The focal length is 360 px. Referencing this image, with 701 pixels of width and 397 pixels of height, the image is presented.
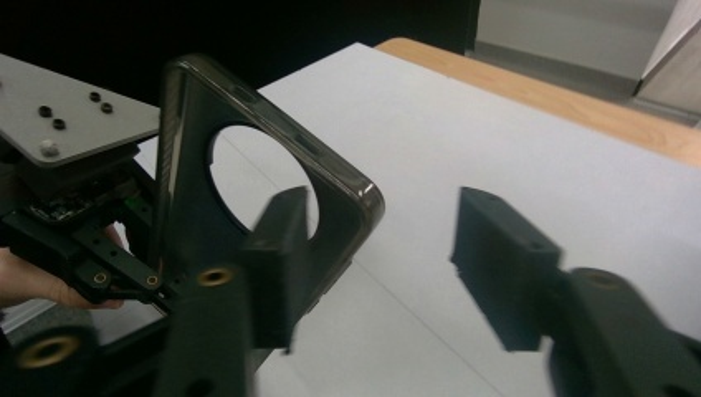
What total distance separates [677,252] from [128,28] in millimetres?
941

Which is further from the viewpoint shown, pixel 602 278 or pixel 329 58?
pixel 329 58

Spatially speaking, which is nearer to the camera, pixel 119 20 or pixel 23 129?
pixel 23 129

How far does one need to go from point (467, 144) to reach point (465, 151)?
0.46 inches

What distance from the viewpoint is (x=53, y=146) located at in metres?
0.151

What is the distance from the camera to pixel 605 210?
1.045ft

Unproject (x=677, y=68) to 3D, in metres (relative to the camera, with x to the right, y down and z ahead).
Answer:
(1.457, -0.576, 1.593)

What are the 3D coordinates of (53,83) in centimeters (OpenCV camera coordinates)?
(-13.6, -5.3, 16.4)

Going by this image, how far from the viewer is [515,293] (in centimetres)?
7.5

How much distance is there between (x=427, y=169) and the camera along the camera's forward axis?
38.5 centimetres

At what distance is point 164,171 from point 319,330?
6.69 inches

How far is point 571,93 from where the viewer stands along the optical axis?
0.487 metres

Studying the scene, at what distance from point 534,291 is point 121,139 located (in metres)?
0.182

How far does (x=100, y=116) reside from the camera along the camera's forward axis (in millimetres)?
168

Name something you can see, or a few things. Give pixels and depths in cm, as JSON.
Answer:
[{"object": "case", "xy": [185, 230], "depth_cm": 18.0}]

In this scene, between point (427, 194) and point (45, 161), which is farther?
point (427, 194)

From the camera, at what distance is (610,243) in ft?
0.969

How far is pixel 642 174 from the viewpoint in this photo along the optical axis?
1.123 feet
